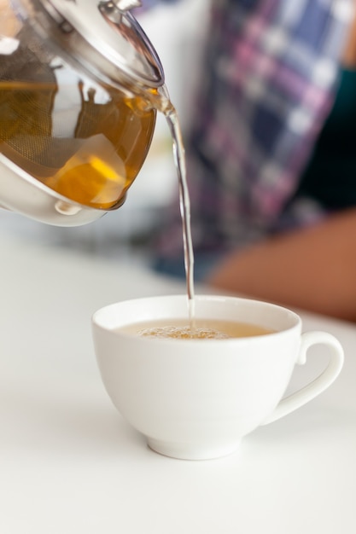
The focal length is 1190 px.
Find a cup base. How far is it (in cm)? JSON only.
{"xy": [192, 449], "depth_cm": 55.1}
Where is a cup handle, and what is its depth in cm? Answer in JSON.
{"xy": [318, 380], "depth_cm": 57.3}
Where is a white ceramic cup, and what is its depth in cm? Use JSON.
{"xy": [205, 372], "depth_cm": 52.7}
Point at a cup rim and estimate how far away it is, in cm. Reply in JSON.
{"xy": [199, 298], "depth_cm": 61.2}
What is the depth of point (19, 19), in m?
0.539
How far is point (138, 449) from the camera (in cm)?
56.4
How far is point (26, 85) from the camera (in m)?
0.547
